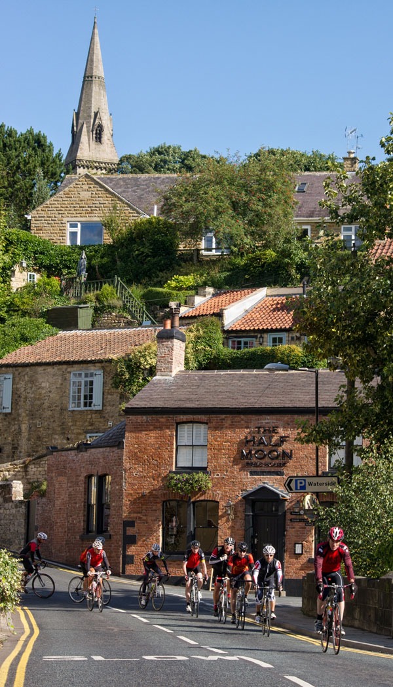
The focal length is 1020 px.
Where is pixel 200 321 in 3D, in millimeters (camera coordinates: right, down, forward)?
(208, -1054, 49781)

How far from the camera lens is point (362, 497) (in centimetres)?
2245

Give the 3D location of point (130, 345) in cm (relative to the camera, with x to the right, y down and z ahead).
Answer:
(-313, 9, 4850)

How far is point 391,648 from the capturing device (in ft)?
55.2

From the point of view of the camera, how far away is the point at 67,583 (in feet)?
106

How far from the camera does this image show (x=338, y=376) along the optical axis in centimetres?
3822

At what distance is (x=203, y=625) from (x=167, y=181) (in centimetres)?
5543

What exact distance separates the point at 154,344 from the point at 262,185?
1933cm

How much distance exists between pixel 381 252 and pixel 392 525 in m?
28.6

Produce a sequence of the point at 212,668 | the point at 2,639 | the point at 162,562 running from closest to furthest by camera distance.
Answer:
the point at 212,668, the point at 2,639, the point at 162,562

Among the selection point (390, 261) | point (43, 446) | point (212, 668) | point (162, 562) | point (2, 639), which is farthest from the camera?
point (43, 446)

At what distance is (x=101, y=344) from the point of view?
163 ft

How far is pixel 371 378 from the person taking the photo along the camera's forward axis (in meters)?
24.4

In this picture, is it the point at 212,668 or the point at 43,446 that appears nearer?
the point at 212,668

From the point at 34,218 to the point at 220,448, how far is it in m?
35.8

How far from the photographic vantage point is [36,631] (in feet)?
63.5

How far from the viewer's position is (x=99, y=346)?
49.3 m

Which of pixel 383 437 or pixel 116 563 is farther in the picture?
pixel 116 563

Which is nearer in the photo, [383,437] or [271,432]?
[383,437]

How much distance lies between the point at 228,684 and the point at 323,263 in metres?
14.1

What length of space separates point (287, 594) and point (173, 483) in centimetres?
559

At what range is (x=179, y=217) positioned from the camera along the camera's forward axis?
62250 mm

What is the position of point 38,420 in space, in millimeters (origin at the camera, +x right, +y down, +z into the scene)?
(-7563, 3679, 49031)
